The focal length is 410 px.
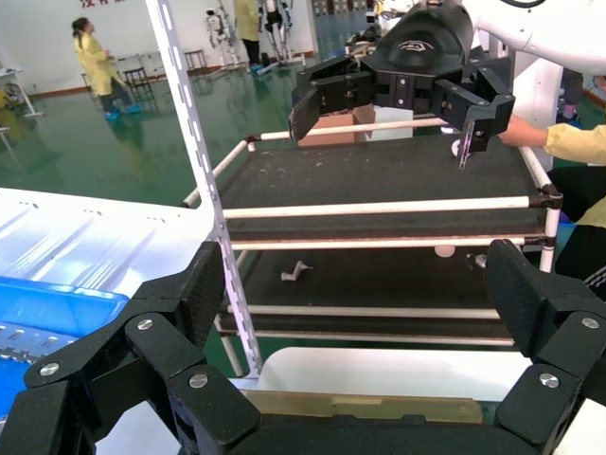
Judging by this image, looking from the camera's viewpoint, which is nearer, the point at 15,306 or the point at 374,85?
the point at 374,85

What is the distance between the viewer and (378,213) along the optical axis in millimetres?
1150

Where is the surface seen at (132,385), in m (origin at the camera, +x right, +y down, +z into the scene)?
(-0.042, 0.039, 0.104)

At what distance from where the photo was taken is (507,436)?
0.067 m

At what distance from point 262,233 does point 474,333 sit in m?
0.733

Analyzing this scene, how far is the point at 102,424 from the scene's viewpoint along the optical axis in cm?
10.1

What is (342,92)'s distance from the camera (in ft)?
0.972

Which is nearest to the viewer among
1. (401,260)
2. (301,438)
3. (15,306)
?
(301,438)

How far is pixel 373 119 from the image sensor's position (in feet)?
6.140

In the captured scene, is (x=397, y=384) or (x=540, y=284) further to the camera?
(x=397, y=384)

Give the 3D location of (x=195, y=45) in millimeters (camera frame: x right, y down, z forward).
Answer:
(-1510, -2566, 5941)

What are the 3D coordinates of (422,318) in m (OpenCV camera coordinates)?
(0.394, 0.297, 1.325)

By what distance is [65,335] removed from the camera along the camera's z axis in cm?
47.4

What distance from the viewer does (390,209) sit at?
1110 millimetres

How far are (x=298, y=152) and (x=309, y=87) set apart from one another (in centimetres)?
134.4

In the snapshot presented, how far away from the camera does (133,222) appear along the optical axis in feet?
2.308

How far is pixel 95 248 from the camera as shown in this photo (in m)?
0.645

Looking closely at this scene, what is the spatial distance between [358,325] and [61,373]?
4.205 feet

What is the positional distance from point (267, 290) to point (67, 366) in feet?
4.599

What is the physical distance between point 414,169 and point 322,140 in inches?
18.93

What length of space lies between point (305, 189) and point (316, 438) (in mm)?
1243

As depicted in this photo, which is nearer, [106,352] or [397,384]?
[106,352]

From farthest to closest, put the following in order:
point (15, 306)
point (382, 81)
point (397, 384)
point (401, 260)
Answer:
point (401, 260)
point (397, 384)
point (15, 306)
point (382, 81)
